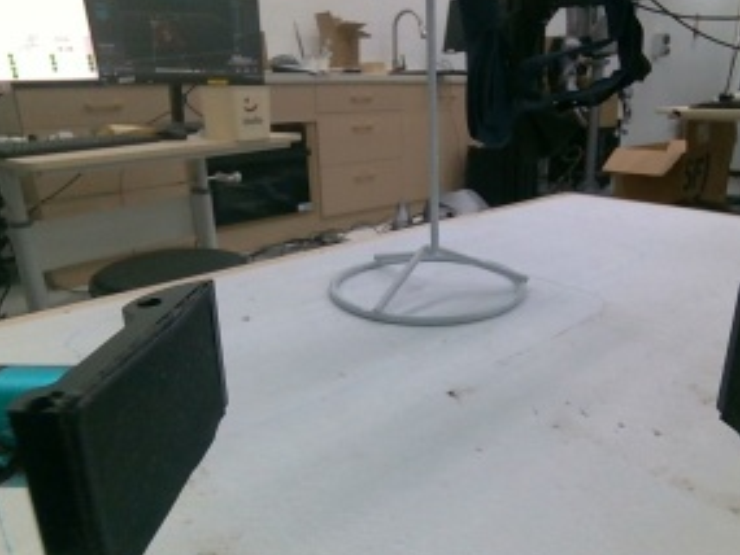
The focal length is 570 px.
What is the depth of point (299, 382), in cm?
27.6
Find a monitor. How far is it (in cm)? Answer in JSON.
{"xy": [175, 32], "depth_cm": 175.0}
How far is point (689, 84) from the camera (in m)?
3.85
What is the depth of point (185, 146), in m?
1.48
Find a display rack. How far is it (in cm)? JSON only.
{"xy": [497, 299], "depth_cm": 37.9}
